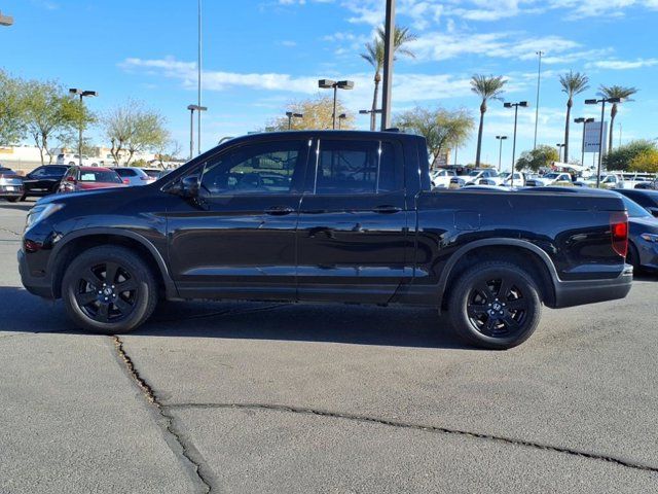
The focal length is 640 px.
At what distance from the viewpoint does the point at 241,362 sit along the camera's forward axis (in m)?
5.37

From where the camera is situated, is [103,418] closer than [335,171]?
Yes

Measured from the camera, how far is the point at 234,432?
3979 millimetres

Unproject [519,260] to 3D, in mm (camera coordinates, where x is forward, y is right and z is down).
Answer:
(6012, 1804, 131)

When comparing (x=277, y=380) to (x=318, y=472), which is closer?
(x=318, y=472)

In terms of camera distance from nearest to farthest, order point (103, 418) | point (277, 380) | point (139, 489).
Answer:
point (139, 489) → point (103, 418) → point (277, 380)

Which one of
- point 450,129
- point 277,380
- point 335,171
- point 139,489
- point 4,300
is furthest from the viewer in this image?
point 450,129

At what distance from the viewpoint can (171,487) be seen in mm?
3305

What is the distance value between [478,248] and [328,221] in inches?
56.3

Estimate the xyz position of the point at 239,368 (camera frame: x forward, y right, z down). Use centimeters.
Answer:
(520, -74, 100)

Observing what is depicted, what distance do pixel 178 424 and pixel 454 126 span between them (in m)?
63.9

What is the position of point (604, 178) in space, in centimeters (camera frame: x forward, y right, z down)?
(4966, 2149, -534)

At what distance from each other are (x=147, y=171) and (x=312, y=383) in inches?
1245

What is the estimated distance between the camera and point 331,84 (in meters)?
25.3

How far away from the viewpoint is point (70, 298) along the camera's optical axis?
237 inches

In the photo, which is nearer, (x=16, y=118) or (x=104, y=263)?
(x=104, y=263)

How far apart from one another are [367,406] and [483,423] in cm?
80

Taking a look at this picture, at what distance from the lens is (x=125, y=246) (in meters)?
6.11

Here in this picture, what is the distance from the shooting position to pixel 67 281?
602cm

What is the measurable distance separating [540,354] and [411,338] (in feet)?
4.03

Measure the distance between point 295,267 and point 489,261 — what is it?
181 centimetres

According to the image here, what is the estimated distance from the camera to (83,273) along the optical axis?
602 cm

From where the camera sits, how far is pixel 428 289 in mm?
5859
